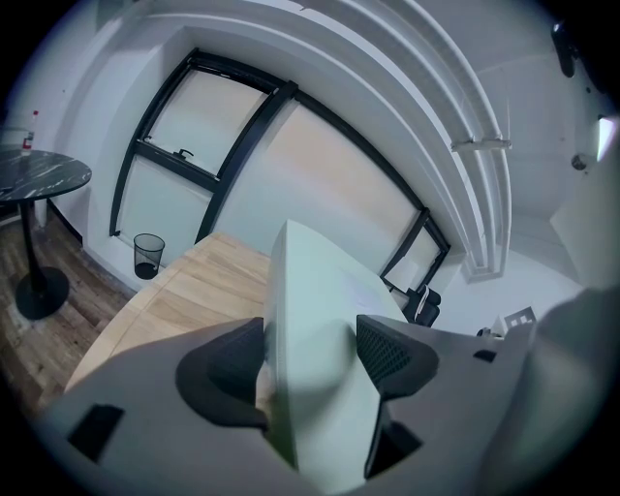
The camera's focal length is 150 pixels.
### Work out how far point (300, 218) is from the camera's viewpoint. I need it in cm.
103.6cm.

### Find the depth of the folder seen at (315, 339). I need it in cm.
8.0cm.

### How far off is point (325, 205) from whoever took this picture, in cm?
104.8cm.

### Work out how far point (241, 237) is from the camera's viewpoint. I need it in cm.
97.7cm.

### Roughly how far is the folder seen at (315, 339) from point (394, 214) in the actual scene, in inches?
56.1in.

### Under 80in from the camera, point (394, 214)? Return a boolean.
True

